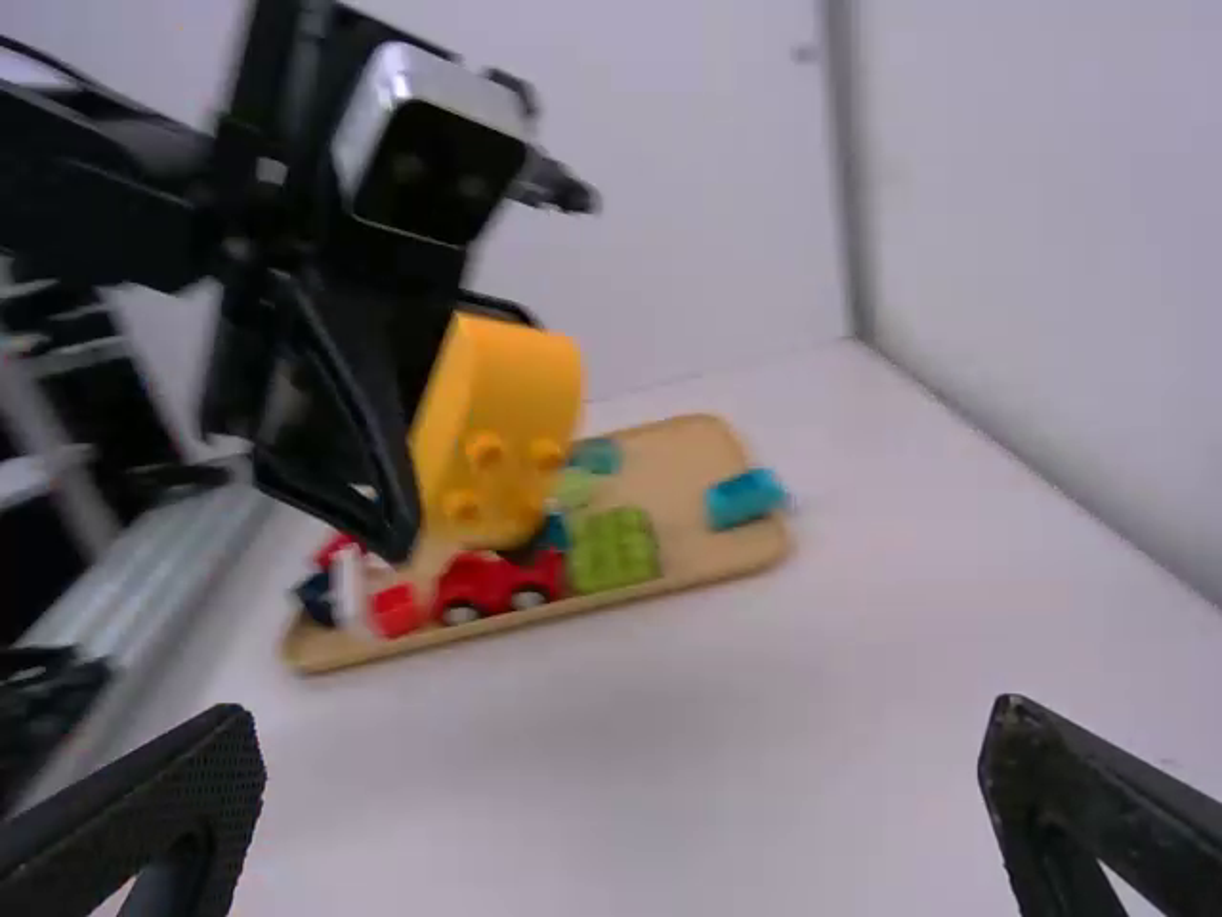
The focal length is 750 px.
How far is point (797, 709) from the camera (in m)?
0.406
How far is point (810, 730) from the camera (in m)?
0.391
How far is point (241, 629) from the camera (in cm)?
60.4
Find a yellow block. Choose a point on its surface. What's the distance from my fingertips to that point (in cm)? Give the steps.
Where the fingertips would meet: pixel (618, 742), depth ≈ 9.5 cm
Yellow block: pixel (499, 411), depth ≈ 17.2 cm
Ahead = object depth − fingertip depth = 17.2 − 9.5 = 7.7 cm
Right of the fingertips ≈ -2.7 cm
Down from the fingertips ≈ -4.8 cm
Total distance = √(ahead² + right² + down²) = √(7.7² + (-2.7)² + (-4.8)²) = 9.5 cm
